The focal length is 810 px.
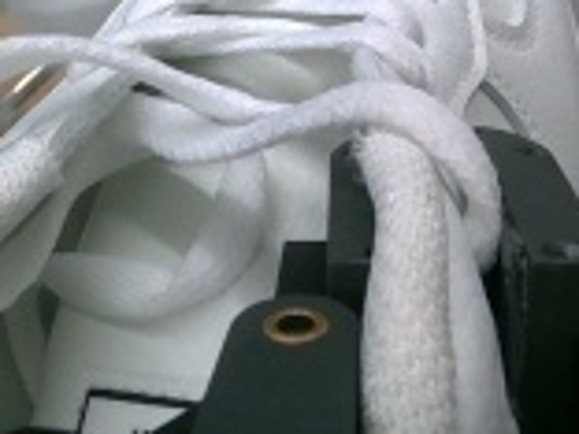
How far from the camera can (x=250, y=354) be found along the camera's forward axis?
0.231 feet

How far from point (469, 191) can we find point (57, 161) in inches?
2.02

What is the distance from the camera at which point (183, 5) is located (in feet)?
0.436

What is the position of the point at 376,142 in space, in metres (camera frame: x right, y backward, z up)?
(0.010, -0.093, 0.009)

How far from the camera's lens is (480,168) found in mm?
90

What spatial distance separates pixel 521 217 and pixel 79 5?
7.96 inches

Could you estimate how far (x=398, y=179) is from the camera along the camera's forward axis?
88 millimetres

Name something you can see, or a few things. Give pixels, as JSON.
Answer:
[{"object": "sneaker", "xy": [328, 83]}]

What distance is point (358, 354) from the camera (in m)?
0.072

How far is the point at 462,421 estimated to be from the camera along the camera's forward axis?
0.069 metres

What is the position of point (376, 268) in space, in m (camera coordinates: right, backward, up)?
(0.009, -0.080, -0.005)

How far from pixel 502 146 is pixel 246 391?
5.7 cm

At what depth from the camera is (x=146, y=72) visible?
11.2 cm

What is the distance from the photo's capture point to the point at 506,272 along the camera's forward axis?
0.083m
